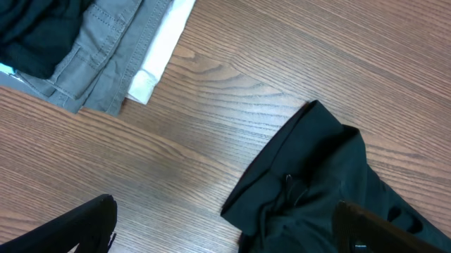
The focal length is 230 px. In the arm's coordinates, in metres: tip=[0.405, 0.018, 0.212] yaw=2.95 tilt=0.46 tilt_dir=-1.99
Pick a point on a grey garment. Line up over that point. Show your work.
Grey garment: pixel (89, 81)
Going straight down, the gripper lands at: (207, 150)
Error right in the image: about -0.127 m
Error up in the image: about 0.079 m
Image right, in the arm's axes = (cos(yaw), sin(yaw)) = (cos(2.95), sin(2.95)) = (-0.982, 0.190)
Image up, in the arm's axes = (-sin(yaw), cos(yaw)) = (-0.190, -0.982)
Move = error right * image right + error up * image up = -0.127 * (-0.982, 0.190) + 0.079 * (-0.190, -0.982) = (0.110, -0.102) m
New position = tip + move = (0.405, 0.018) + (0.110, -0.102) = (0.515, -0.084) m
Length of the move = sqrt(0.110^2 + (-0.102)^2) = 0.150 m
Lined up before the move (within 0.02 m)? 0.150 >= 0.02, so no
